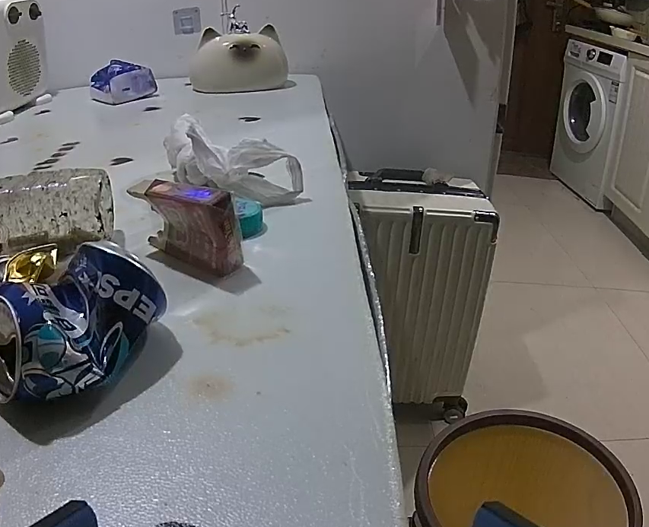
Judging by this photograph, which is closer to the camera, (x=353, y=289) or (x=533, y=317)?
(x=353, y=289)

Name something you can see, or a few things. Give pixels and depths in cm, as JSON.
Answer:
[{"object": "bin", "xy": [526, 489], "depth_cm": 63.1}, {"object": "table", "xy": [286, 427], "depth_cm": 25.0}]

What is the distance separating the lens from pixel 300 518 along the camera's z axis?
20.5cm

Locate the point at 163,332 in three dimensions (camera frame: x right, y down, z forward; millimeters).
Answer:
(-92, 38, 317)

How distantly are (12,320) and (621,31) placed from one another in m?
3.036

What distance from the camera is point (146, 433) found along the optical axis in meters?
0.242

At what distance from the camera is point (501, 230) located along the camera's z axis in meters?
2.312

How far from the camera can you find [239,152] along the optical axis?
0.477m

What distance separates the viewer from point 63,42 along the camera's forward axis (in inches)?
42.90

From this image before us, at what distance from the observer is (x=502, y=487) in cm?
64.0

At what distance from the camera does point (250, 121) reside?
0.778 metres

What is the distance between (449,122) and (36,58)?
0.860 meters

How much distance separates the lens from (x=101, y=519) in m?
0.197

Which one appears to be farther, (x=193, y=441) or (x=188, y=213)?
(x=188, y=213)

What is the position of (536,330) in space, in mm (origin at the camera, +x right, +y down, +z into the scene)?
(660, 187, 1677)

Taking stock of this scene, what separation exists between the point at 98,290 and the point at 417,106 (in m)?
1.041

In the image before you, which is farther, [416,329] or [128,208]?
[416,329]

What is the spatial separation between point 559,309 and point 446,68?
3.269ft
